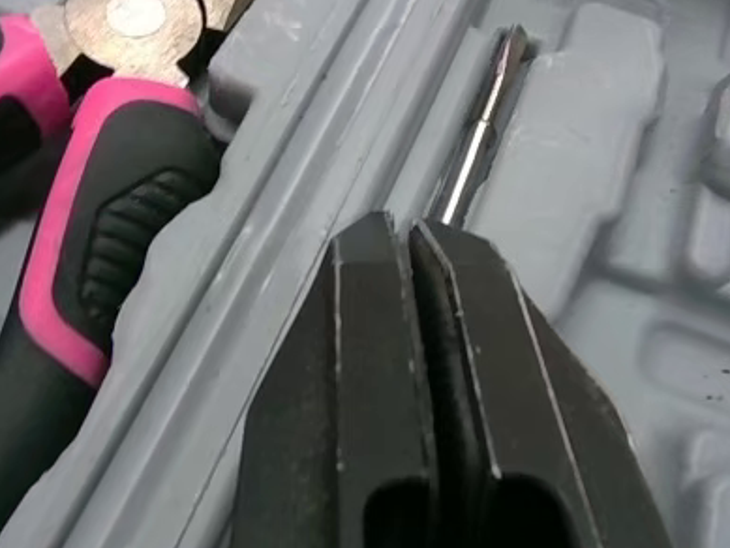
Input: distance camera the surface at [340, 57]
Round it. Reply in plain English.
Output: The depth of the surface at [340, 57] is 11 cm.
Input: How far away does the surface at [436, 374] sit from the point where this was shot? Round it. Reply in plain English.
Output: The estimated depth of the surface at [436, 374] from the camera is 7 cm.
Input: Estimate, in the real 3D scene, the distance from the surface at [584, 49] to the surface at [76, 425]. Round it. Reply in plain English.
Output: Straight-line distance, the surface at [584, 49] to the surface at [76, 425]: 9 cm.
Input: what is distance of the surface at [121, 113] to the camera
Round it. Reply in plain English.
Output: The surface at [121, 113] lies at roughly 10 cm from the camera.
